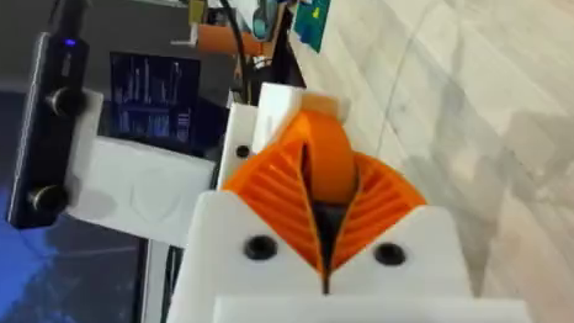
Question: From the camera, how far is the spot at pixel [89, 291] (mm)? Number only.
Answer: 2401

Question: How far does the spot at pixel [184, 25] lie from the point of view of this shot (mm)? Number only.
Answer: 3447

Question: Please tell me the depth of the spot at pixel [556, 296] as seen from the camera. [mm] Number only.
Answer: 260

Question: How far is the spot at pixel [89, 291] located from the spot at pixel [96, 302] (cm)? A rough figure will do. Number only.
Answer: 7

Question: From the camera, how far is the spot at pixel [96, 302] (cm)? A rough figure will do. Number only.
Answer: 238

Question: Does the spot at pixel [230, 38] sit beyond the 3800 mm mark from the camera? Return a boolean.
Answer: false

